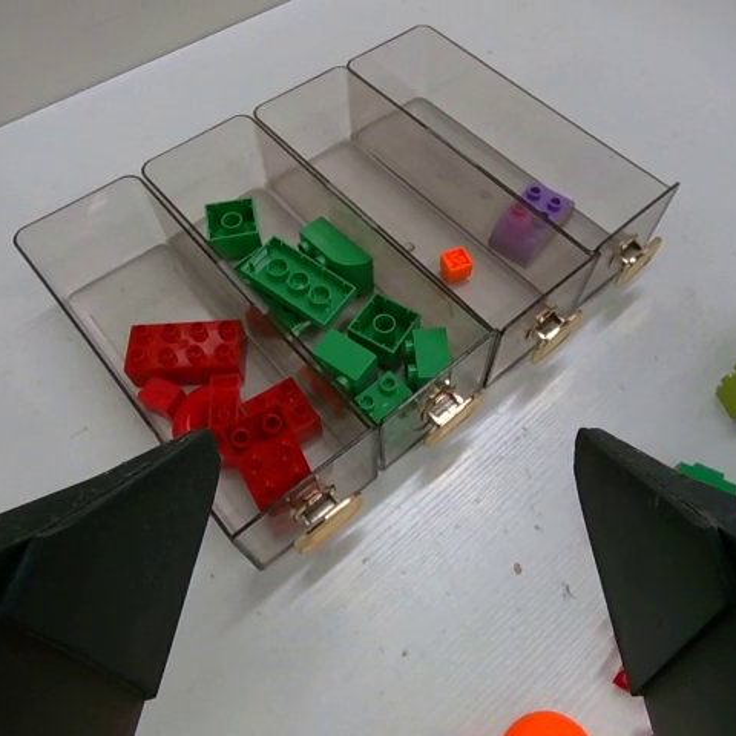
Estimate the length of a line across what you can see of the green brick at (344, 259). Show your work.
Real size ≈ 5.4 cm
Edges: (304, 227), (373, 282)
Size in pixels = sqrt((373 - 304)^2 + (282 - 227)^2) = 88 px
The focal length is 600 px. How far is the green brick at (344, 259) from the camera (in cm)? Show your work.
Depth = focal length * real size / size in pixels = 600 * 5.4 / 88 = 36.8 cm
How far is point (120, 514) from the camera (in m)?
0.103
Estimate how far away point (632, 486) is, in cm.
11.1
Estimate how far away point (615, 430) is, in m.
0.349
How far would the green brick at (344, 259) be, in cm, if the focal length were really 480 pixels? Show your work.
Depth = focal length * real size / size in pixels = 480 * 5.4 / 88 = 29.5 cm
